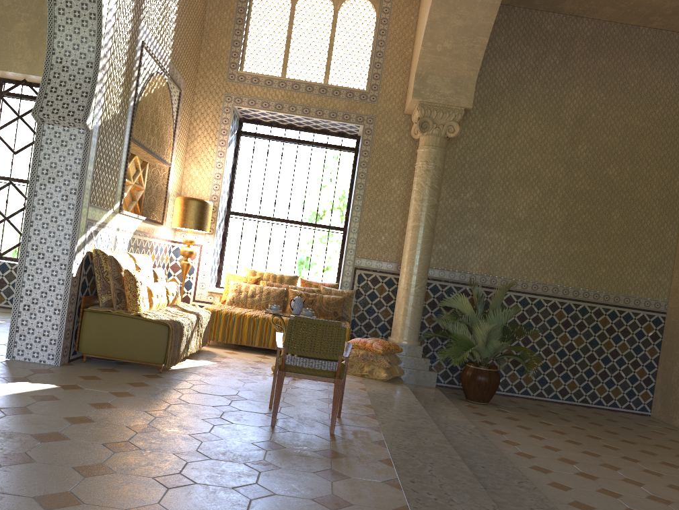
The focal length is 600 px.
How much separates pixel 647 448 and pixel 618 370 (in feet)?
11.7

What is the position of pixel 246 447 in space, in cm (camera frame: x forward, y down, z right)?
(543, 178, -86)

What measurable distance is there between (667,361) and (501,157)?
5626 mm

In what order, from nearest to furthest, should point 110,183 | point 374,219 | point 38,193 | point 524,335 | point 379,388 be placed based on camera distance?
point 38,193 < point 110,183 < point 379,388 < point 524,335 < point 374,219

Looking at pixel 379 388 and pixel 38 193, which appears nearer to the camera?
pixel 38 193

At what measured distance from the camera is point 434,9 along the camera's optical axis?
11.1 m

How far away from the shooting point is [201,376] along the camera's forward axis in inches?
331

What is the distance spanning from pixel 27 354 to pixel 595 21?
12.7 metres

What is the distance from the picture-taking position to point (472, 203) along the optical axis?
511 inches

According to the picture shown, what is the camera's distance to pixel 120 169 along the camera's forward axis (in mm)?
9094

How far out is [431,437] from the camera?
268 inches

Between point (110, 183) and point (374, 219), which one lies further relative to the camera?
point (374, 219)

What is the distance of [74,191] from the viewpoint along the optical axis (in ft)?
25.6

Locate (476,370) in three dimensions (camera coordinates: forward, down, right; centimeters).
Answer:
(1134, 222, 264)

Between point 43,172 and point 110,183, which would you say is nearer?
point 43,172

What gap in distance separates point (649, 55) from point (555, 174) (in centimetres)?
327

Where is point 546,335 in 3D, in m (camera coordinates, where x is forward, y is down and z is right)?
(12.93, 1.76, 4.51)

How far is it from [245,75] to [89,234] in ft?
19.8

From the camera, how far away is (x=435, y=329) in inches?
507

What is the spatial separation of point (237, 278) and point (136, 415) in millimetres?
6476

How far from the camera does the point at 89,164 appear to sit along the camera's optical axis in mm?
7945

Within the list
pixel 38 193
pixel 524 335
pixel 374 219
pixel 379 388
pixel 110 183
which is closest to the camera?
pixel 38 193

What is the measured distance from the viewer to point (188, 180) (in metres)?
12.8
